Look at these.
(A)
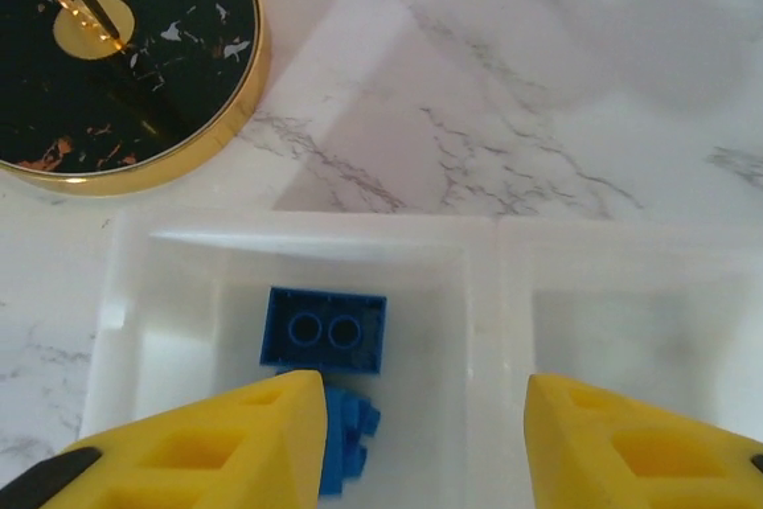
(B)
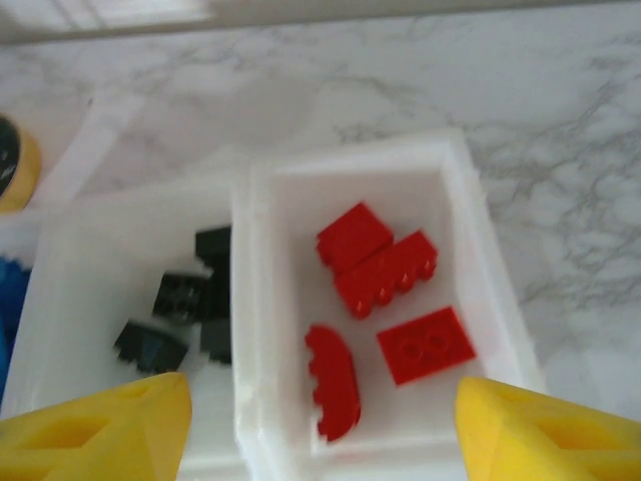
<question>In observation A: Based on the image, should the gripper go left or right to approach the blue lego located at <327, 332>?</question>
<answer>left</answer>
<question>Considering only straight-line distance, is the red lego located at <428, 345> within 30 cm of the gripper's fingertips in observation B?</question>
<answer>yep</answer>
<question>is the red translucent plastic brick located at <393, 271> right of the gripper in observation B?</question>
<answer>yep</answer>
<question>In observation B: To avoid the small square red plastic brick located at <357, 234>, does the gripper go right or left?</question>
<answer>left</answer>
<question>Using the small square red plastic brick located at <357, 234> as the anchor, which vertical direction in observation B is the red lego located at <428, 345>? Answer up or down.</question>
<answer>down</answer>
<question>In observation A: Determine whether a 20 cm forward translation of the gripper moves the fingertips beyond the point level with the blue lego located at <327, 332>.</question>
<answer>yep</answer>
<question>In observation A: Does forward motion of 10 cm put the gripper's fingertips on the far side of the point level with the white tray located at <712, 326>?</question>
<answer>nope</answer>
